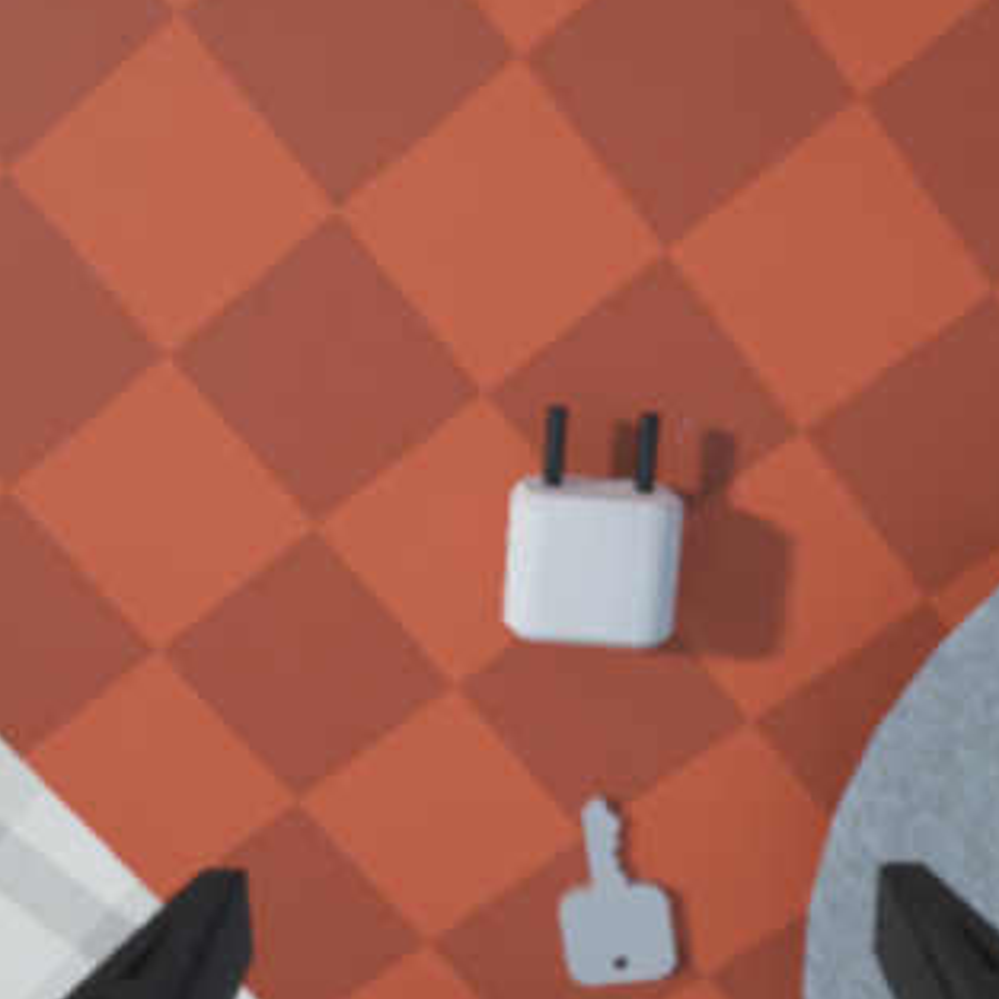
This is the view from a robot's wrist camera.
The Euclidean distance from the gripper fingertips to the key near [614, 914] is 170 millimetres.
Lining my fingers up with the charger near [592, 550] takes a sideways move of 7 millimetres right.
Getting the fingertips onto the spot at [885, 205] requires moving 67 millimetres right, 63 millimetres up and 139 millimetres forward.
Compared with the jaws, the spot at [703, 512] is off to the right.
